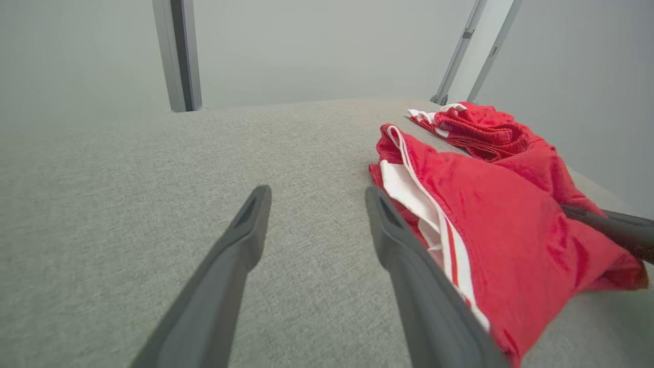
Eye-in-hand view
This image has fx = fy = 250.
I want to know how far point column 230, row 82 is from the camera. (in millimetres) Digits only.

621

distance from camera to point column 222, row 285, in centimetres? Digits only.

6.6

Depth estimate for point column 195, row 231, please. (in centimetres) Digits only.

16.1

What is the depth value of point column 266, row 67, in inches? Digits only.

25.5

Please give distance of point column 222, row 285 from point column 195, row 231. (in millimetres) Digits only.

111

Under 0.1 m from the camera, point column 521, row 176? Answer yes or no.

no

